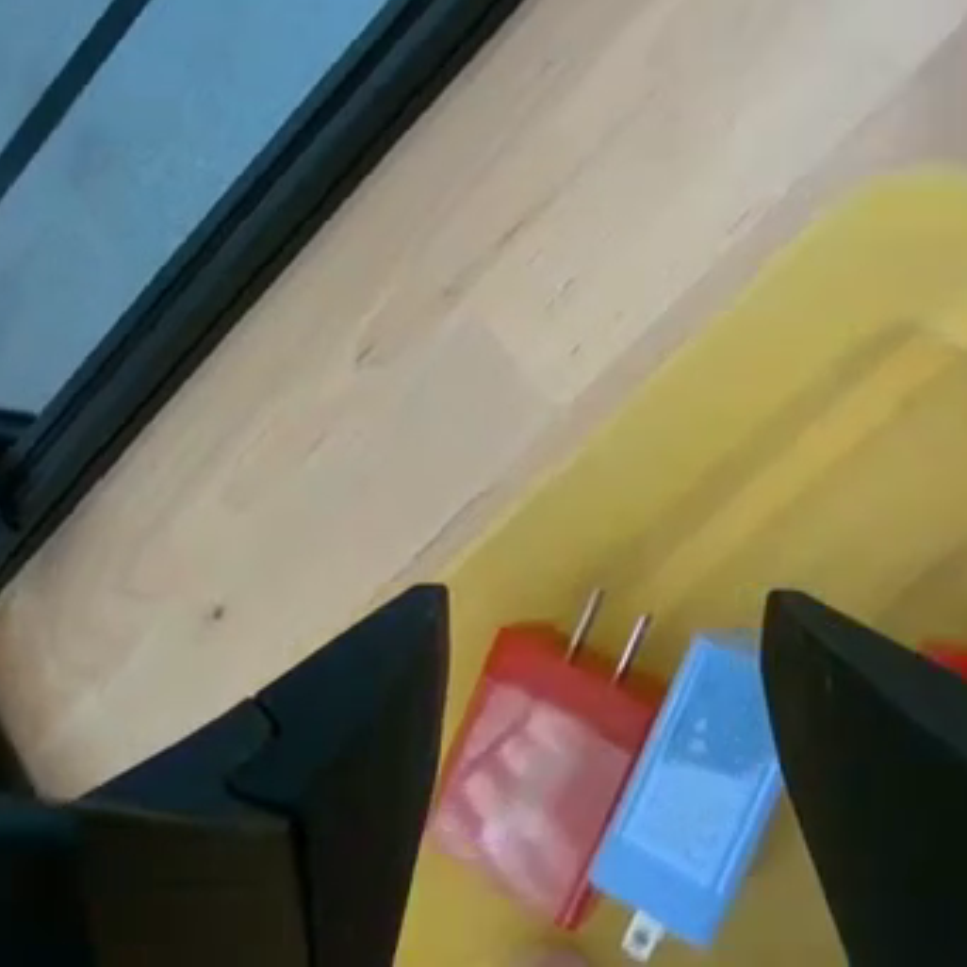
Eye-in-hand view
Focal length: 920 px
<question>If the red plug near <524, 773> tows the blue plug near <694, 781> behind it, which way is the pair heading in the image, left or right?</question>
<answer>left</answer>
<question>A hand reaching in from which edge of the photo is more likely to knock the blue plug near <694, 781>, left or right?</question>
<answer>right</answer>
